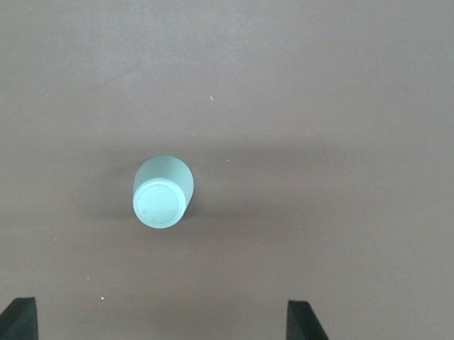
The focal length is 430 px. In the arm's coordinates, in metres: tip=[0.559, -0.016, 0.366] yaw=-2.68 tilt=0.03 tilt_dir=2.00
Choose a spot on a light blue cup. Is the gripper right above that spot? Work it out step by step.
Light blue cup: pixel (163, 182)
Where the gripper would land: (183, 161)
Gap right in the picture ≈ -0.019 m
Gap up in the picture ≈ -0.009 m
Picture right, in the arm's axes = (cos(yaw), sin(yaw)) = (cos(-2.68), sin(-2.68)) = (-0.895, -0.445)
Picture up, in the arm's axes = (-sin(yaw), cos(yaw)) = (0.445, -0.895)
Move = gap right * picture right + gap up * picture up = -0.019 * (-0.895, -0.445) + (-0.009) * (0.445, -0.895) = (0.013, 0.017) m
Target = tip + move = (0.559, -0.016) + (0.013, 0.017) = (0.572, 0.001) m
Length of the move = sqrt(0.013^2 + 0.017^2) = 0.021 m
Lined up (within 0.02 m)? 0.021 >= 0.02, so no
